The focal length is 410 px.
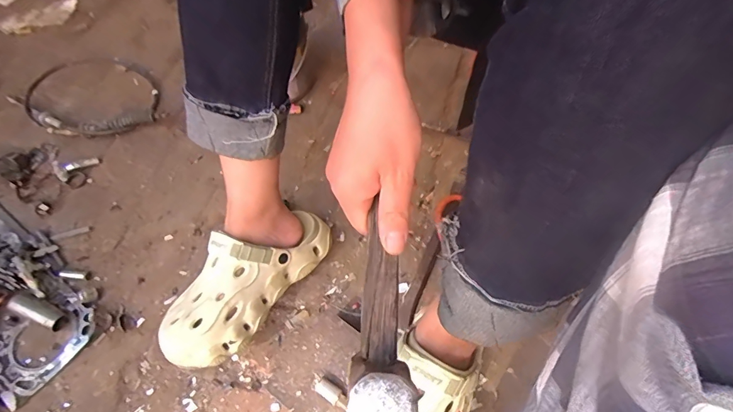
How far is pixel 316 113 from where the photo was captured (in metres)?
0.78

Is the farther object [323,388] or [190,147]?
[190,147]

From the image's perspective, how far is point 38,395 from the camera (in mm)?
495

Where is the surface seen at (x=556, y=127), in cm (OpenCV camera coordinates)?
(9.0, -3.7, 19.4)

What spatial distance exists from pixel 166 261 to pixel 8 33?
1.920 feet

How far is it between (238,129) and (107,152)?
37.0 cm

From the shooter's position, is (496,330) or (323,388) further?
(323,388)

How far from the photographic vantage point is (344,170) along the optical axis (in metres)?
0.28

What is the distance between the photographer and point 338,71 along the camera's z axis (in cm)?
82.7

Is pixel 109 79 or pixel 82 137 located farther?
pixel 109 79

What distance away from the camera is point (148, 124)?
706 mm

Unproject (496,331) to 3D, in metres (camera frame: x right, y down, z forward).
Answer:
(0.099, 0.095, 0.311)

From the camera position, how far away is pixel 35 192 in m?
0.63

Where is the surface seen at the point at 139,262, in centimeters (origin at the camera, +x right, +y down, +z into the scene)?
(-33.3, 8.2, 59.9)

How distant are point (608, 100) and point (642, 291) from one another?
0.08 m

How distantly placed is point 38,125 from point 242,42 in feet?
1.68

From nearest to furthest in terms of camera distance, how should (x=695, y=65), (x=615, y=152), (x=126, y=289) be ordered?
(x=695, y=65), (x=615, y=152), (x=126, y=289)

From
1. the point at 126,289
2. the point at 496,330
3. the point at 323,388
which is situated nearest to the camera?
the point at 496,330

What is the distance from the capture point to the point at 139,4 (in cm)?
89.6

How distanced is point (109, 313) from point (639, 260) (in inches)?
23.82

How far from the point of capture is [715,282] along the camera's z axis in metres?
0.18

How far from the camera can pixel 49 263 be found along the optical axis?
0.57 meters

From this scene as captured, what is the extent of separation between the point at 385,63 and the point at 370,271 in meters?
0.14
